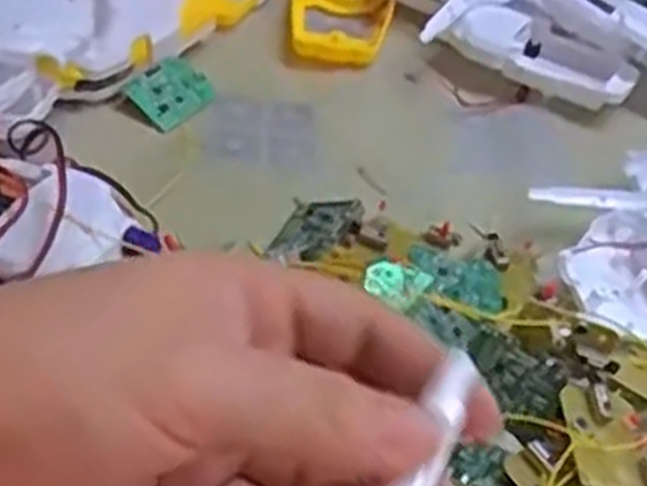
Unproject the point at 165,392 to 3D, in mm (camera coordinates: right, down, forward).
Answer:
(-31, 29, 200)

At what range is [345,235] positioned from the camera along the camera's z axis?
47.6 centimetres

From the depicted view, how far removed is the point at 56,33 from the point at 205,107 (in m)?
0.095

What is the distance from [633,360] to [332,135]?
0.200 meters

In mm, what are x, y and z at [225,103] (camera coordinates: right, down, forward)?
(-52, -74, 551)

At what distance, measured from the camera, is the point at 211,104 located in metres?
0.548

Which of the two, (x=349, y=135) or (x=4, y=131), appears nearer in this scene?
(x=4, y=131)

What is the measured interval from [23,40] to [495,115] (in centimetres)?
24.9

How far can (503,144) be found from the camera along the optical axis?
55.0 cm

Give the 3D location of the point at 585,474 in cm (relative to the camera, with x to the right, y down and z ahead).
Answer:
(9.7, 8.6, 38.0)

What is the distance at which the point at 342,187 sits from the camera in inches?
20.43

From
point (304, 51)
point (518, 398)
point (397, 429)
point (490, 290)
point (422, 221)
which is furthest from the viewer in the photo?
point (304, 51)

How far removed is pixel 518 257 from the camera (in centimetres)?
47.9

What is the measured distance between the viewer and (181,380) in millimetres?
200

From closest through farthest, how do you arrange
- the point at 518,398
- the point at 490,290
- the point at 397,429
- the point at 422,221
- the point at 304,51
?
the point at 397,429, the point at 518,398, the point at 490,290, the point at 422,221, the point at 304,51

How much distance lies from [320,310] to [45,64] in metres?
0.282

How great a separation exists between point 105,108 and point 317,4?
0.153m

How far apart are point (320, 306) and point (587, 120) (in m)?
0.371

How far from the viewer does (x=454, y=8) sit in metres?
0.576

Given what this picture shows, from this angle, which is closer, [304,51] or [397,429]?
[397,429]

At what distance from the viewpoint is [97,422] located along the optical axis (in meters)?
0.200

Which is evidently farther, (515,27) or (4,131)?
(515,27)

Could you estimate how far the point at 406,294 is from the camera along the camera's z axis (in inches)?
16.77
